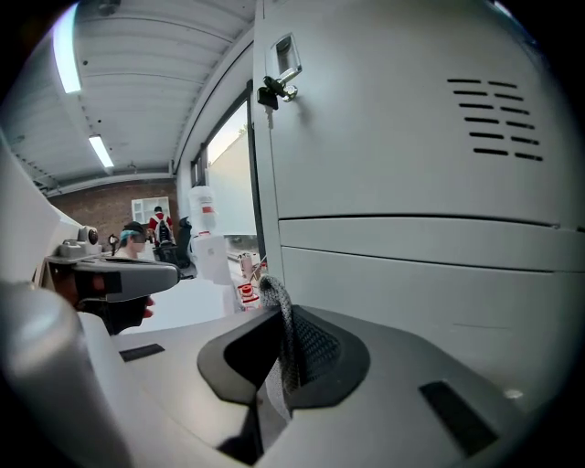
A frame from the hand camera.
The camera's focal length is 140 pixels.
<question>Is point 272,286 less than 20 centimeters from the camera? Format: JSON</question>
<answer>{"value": true}</answer>
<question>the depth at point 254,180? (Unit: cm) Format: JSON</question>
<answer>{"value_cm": 125.2}</answer>
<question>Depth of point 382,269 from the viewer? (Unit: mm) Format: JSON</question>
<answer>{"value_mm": 92}</answer>
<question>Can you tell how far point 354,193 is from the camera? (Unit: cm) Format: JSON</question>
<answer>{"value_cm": 9.7}</answer>
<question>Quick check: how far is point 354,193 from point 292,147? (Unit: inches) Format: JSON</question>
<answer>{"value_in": 3.1}</answer>
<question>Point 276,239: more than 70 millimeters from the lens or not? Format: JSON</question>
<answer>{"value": true}</answer>
